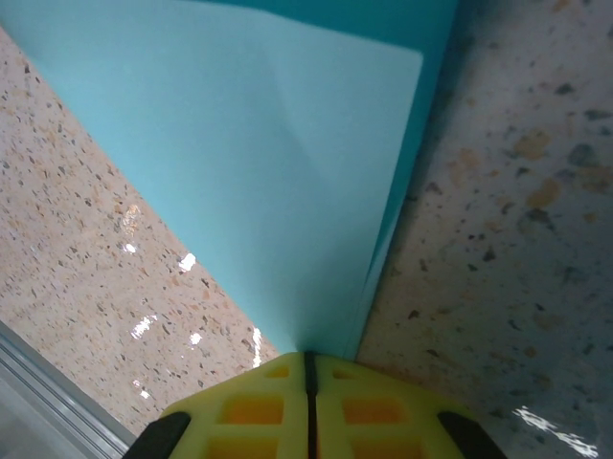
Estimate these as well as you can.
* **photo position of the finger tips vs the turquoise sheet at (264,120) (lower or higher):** lower
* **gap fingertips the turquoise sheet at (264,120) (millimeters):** 61
